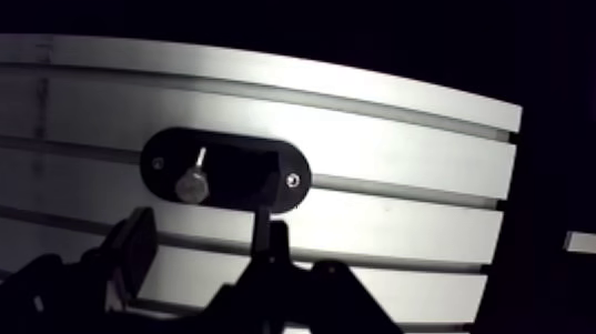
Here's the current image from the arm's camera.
Input: Need depth of pixel (313, 252) from the camera. Reply in plain English.
Output: Roughly 278 mm from the viewpoint.
Input: What depth would a depth sensor at the camera report for pixel (446, 94)? Reply in plain English.
Output: About 270 mm from the camera.
Input: How far does pixel (294, 173) lie from the point of view of this shot? Reply in plain English.
Output: 251 mm.
Input: Tell me the distance between pixel (313, 252) and pixel (292, 60). Reply in plain English.
Output: Roughly 124 mm in a straight line.
Input: distance from pixel (233, 141) to pixel (43, 231)? Reply in plain English.
Output: I get 147 mm.
Input: Estimate the camera's range to pixel (18, 109). Reply in plain English.
Output: Pixel (18, 109) sits about 237 mm away.
Input: Give an estimate of the distance between pixel (446, 94) and pixel (294, 173). Reply in plain English.
Output: Roughly 116 mm.
